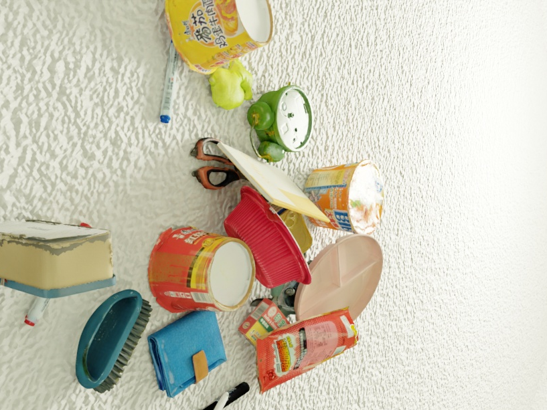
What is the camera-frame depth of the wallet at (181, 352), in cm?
95.7
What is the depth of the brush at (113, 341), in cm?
81.7
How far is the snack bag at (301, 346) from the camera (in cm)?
111.7
